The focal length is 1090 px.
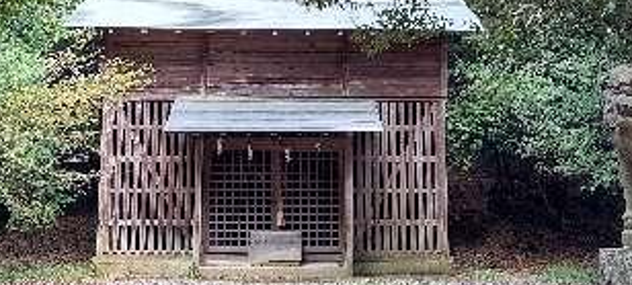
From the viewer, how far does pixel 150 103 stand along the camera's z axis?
1777 cm

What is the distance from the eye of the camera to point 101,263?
17539 millimetres

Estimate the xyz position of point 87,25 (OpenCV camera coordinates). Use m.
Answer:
(-3.52, -1.80, 16.65)

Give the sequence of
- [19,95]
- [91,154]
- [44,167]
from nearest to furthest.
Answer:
[19,95] → [44,167] → [91,154]

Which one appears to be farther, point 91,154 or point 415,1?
point 91,154

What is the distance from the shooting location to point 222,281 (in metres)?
16.8

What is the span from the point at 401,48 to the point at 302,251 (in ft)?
12.0

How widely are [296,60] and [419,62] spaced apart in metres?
2.01

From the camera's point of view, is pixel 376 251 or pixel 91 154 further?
pixel 91 154

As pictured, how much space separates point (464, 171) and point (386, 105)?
4.60m

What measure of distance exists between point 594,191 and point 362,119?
18.0 ft

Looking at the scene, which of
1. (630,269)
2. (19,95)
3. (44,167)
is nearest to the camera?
(630,269)

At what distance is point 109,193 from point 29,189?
1.28m

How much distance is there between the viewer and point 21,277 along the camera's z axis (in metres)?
17.3

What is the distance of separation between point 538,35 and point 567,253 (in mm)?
6188

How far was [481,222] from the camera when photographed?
22.3 meters

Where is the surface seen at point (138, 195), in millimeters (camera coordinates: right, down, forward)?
(-2904, 871, 17841)

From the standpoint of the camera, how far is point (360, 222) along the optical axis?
720 inches

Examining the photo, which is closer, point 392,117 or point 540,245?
point 392,117

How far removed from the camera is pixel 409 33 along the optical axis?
34.7ft

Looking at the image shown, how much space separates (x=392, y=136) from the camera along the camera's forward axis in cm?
1814

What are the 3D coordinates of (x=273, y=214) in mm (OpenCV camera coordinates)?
(-683, 1157, 17716)

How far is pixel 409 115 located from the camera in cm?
1807
